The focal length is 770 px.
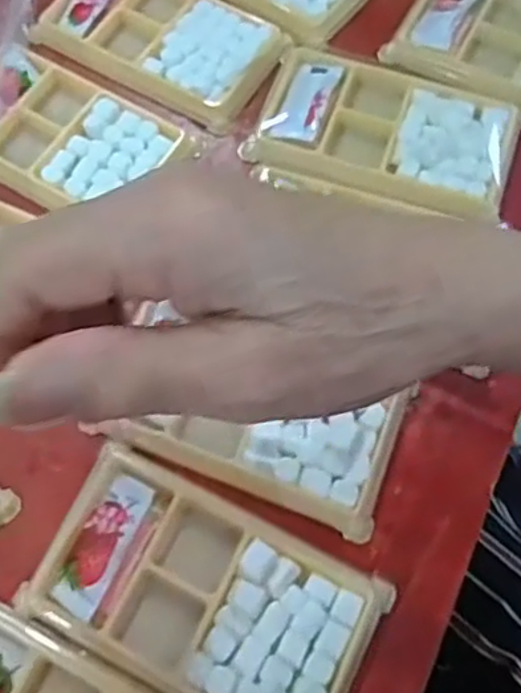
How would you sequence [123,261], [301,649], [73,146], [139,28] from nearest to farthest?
[123,261]
[301,649]
[73,146]
[139,28]

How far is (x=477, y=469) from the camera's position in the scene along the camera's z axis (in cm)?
36.0

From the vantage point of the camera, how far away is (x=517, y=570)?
1.664 ft

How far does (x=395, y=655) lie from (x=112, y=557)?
0.12 m

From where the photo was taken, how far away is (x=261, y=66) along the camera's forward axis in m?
0.43

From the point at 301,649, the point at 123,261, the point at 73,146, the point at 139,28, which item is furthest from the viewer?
the point at 139,28

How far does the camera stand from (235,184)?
0.577 feet

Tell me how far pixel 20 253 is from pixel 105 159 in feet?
0.81

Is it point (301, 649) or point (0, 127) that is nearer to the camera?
point (301, 649)

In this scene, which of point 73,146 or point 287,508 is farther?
point 73,146

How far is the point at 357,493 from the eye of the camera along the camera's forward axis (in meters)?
0.34

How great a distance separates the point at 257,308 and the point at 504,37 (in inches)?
13.66

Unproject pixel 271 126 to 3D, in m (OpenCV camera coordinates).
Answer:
(0.006, -0.119, 0.412)

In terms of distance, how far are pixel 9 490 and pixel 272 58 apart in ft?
0.90

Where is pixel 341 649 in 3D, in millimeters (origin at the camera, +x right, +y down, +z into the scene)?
(32, 121, 321)

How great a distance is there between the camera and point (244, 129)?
425mm

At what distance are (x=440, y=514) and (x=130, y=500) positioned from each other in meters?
0.14

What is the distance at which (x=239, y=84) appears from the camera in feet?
1.39

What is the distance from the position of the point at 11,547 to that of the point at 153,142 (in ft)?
0.71

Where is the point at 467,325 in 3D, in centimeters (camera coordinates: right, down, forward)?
(5.0, -0.5, 19.1)

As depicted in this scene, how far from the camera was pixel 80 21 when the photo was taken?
0.44m

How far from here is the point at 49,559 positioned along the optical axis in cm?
33.2

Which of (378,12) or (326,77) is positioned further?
(378,12)
